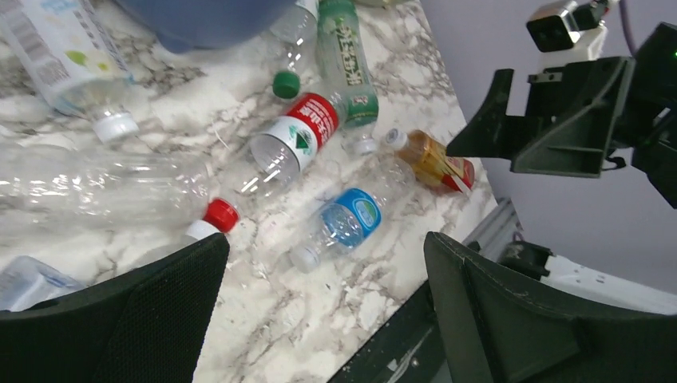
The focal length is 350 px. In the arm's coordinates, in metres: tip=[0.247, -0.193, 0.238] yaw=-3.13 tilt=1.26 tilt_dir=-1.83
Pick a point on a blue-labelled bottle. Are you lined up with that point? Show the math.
Blue-labelled bottle: pixel (349, 219)
Where the gripper would land, going straight down: (168, 270)
Offset right in the image ≈ 0.175 m
Offset up in the image ≈ 0.064 m
Image right, in the arm's axes = (cos(yaw), sin(yaw)) = (cos(-3.13), sin(-3.13)) = (-1.000, -0.012)
Image up, in the arm's axes = (-sin(yaw), cos(yaw)) = (0.012, -1.000)
Move = offset right × image right + offset up × image up = 0.175 × (-1.000, -0.012) + 0.064 × (0.012, -1.000) = (-0.174, -0.066) m
New position = tip + move = (0.247, -0.193) + (-0.174, -0.066) = (0.073, -0.259) m
Length of the move = √((-0.174)² + (-0.066)²) = 0.186 m
Lined up (within 0.02 m)? 0.186 ≥ 0.02, so no
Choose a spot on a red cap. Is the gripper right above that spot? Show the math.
Red cap: pixel (222, 215)
Where the gripper would land, going straight down: (168, 270)
Offset right in the image ≈ 0.028 m
Offset up in the image ≈ 0.048 m
Image right, in the arm's axes = (cos(yaw), sin(yaw)) = (cos(-3.13), sin(-3.13)) = (-1.000, -0.012)
Image up, in the arm's axes = (-sin(yaw), cos(yaw)) = (0.012, -1.000)
Move = offset right × image right + offset up × image up = 0.028 × (-1.000, -0.012) + 0.048 × (0.012, -1.000) = (-0.027, -0.048) m
New position = tip + move = (0.247, -0.193) + (-0.027, -0.048) = (0.220, -0.241) m
Length of the move = √((-0.027)² + (-0.048)²) = 0.055 m
Lined up (within 0.02 m)? 0.055 ≥ 0.02, so no
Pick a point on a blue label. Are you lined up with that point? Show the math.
Blue label: pixel (356, 199)
Where the gripper would land, going straight down: (168, 270)
Offset right in the image ≈ 0.185 m
Offset up in the image ≈ 0.089 m
Image right, in the arm's axes = (cos(yaw), sin(yaw)) = (cos(-3.13), sin(-3.13)) = (-1.000, -0.012)
Image up, in the arm's axes = (-sin(yaw), cos(yaw)) = (0.012, -1.000)
Move = offset right × image right + offset up × image up = 0.185 × (-1.000, -0.012) + 0.089 × (0.012, -1.000) = (-0.184, -0.091) m
New position = tip + move = (0.247, -0.193) + (-0.184, -0.091) = (0.063, -0.284) m
Length of the move = √((-0.184)² + (-0.091)²) = 0.205 m
Lined up (within 0.02 m)? 0.205 ≥ 0.02, so no
